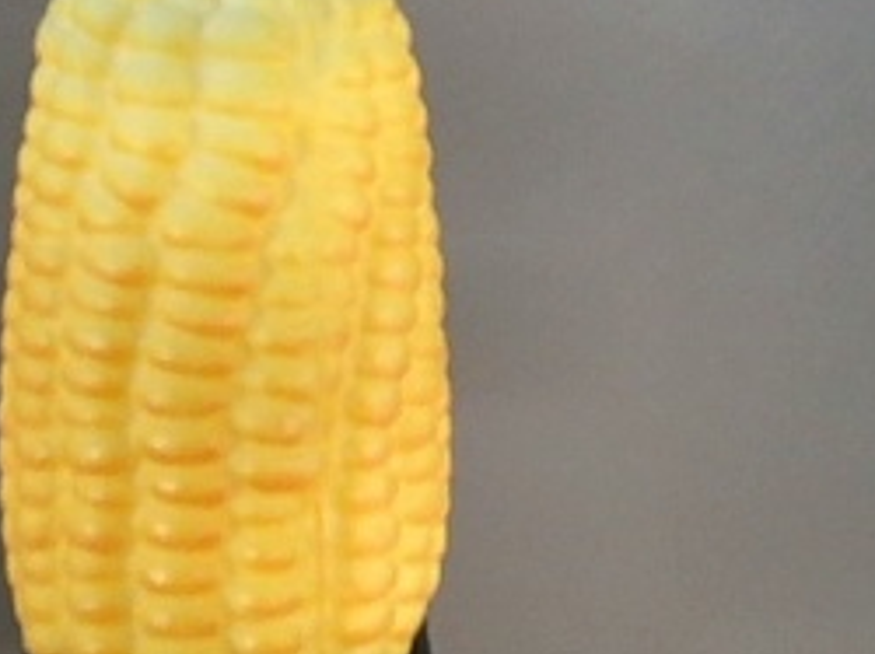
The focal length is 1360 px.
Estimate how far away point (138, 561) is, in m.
0.118
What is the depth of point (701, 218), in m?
0.269
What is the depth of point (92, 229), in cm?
11.4
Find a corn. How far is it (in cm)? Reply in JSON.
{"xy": [225, 351], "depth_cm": 11.3}
